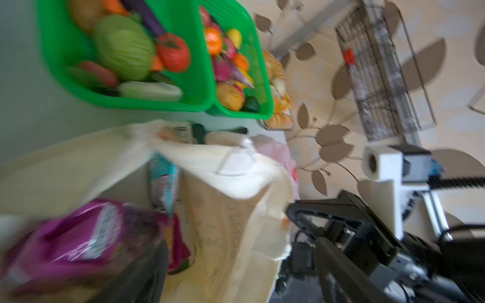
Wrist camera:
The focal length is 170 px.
**Suppose a hand presses on the camera-view left side of the ribbed round cabbage and shoves it sideways; will the ribbed round cabbage go away from the gripper or toward the gripper?**
Toward the gripper.

**Once the photo is flipped left to right, which side of the frame holds the ribbed round cabbage, right or left?**
Right.

